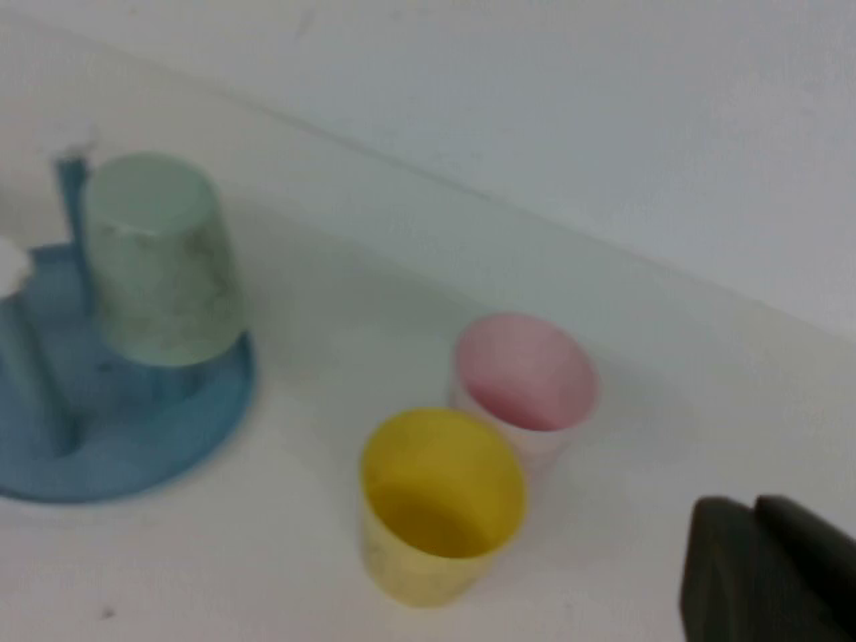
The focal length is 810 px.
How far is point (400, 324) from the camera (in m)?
0.53
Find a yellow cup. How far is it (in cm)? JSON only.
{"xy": [444, 487], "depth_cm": 41.6}
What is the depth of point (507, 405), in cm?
46.5
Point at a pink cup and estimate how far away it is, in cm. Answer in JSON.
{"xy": [524, 377], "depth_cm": 45.7}
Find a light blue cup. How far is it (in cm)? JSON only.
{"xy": [162, 264], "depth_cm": 35.3}
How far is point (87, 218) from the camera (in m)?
0.35
